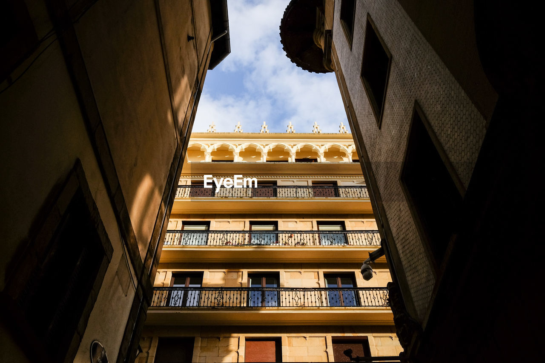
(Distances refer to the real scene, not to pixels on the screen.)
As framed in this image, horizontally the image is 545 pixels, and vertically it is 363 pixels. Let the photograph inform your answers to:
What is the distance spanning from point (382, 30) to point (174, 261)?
13.2 metres

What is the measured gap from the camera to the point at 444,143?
5.05 metres

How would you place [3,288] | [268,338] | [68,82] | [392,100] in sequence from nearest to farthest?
[3,288]
[68,82]
[392,100]
[268,338]

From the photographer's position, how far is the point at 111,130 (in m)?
5.29

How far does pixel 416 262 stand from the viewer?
19.9 feet

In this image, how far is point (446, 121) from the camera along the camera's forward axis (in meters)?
4.99

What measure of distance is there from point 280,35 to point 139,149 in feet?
30.6

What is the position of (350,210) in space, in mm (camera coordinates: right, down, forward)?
(3863, 1431, 19391)

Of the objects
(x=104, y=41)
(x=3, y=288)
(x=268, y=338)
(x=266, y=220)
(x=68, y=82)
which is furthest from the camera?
(x=266, y=220)

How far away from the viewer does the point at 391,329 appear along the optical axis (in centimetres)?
1490

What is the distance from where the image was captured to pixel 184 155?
31.3ft

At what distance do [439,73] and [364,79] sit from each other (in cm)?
373

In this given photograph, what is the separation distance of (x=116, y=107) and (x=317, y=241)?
45.1ft

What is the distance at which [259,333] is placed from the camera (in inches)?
585

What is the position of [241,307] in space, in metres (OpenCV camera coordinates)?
(-1.19, 4.76, 14.87)

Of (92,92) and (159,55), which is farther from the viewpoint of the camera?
(159,55)

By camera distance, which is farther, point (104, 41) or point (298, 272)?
point (298, 272)

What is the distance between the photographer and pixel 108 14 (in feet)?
17.1

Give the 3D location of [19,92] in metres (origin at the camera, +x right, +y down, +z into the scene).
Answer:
(-2.16, -0.76, 3.35)

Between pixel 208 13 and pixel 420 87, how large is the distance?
8516 millimetres

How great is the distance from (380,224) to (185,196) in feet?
44.4

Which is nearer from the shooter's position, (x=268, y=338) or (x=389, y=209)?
(x=389, y=209)

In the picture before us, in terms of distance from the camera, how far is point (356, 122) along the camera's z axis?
9648 millimetres
